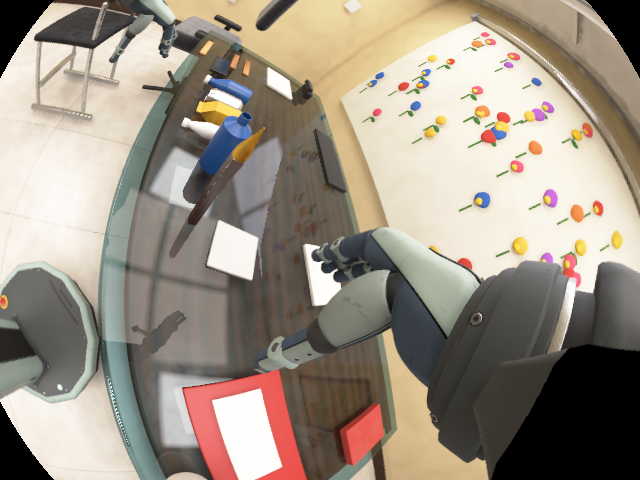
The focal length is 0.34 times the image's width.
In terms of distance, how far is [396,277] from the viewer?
78 millimetres

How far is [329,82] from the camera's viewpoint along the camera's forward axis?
258.4 cm

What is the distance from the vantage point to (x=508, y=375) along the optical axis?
0.054 feet

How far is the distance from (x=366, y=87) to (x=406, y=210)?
1610 millimetres

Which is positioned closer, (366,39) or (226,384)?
(226,384)

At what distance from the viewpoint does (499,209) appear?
3.630ft

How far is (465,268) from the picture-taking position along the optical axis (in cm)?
6.7

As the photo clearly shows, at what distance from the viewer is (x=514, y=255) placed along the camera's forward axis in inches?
39.52

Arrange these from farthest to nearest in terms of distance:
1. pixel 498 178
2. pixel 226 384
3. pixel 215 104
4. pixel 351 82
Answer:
pixel 351 82 > pixel 498 178 > pixel 215 104 > pixel 226 384

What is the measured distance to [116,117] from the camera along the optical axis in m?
0.803

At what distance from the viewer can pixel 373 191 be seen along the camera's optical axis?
6.222ft

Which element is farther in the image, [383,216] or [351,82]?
[351,82]

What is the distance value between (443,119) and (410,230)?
100.9 cm

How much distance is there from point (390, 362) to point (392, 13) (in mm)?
4113

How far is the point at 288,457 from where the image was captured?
1.032 feet

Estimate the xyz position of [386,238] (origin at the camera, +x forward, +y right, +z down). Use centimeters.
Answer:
(10.2, 3.2, -0.1)

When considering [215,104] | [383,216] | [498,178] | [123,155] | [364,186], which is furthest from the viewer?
[364,186]

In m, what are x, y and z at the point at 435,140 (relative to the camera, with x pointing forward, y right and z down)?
(1.476, 0.953, -0.821)

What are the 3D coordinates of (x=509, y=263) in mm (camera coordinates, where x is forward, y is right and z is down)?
(1023, 1238, 154)

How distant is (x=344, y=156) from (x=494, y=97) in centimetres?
164.5

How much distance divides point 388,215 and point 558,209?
137.3 cm

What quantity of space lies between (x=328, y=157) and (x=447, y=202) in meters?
0.997

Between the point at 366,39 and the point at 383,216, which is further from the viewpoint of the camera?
the point at 366,39
